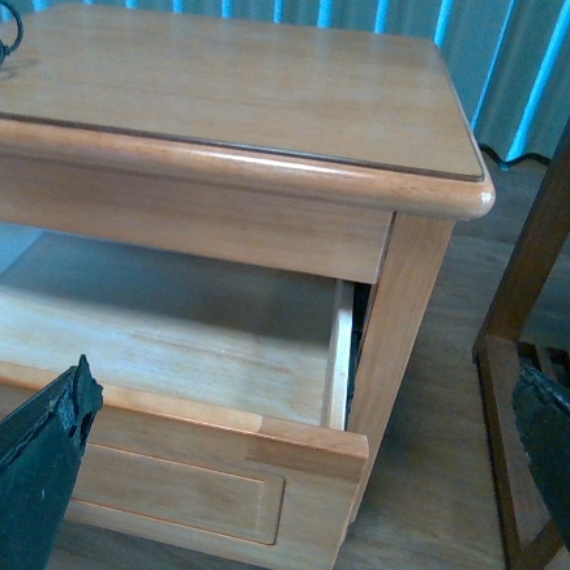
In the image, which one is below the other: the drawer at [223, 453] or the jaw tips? The drawer at [223, 453].
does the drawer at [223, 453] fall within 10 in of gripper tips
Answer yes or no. Yes.
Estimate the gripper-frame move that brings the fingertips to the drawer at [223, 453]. Left 0.9 in / down 6.2 in / forward 4.5 in.
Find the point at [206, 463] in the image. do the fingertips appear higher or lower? Higher.
